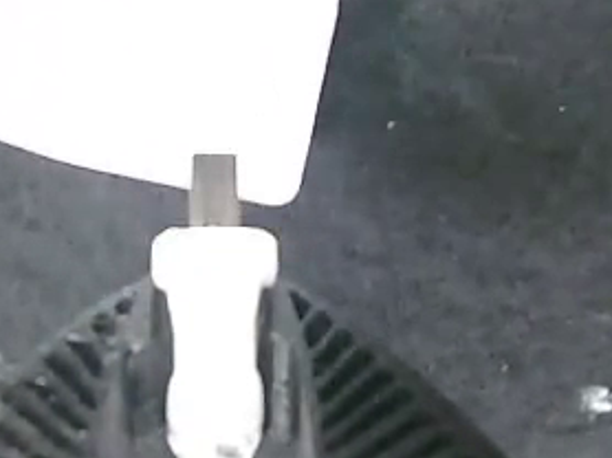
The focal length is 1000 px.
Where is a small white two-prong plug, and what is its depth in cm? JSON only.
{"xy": [210, 401], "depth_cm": 12.1}
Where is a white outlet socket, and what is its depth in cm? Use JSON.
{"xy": [137, 82], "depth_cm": 13.2}
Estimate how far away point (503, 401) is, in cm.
18.8
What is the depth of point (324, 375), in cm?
11.3
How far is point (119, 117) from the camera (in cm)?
13.4
